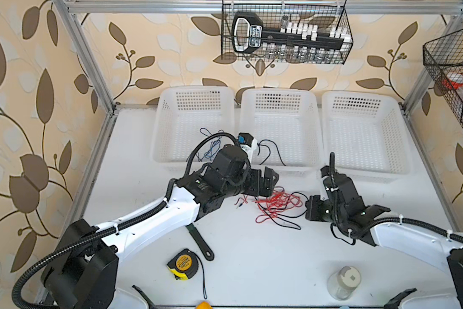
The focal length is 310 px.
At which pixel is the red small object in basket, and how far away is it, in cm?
(456, 85), 82.7 cm
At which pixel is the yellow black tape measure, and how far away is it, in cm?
(185, 264), 81.9 cm
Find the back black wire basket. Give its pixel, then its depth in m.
(258, 25), 0.832 m
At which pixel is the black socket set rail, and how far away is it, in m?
(249, 34), 0.854 m
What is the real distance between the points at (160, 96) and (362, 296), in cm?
87.9
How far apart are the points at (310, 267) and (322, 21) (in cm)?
71.7
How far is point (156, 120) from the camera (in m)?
1.051
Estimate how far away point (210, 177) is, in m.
0.645
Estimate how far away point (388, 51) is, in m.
1.070
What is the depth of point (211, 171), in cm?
64.3
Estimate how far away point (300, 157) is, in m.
1.073
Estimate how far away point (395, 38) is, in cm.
103.1
